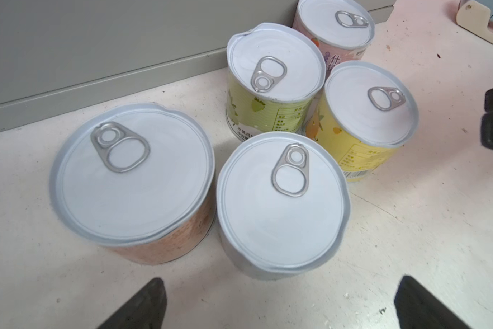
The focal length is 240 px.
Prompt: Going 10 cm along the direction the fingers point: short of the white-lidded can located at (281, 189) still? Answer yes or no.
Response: No.

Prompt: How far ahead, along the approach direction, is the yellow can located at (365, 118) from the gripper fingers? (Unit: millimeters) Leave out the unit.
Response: 103

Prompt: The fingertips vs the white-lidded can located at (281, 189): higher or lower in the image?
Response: Lower.

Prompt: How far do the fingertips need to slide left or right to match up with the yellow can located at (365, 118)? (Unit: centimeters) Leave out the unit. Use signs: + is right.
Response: 6.3

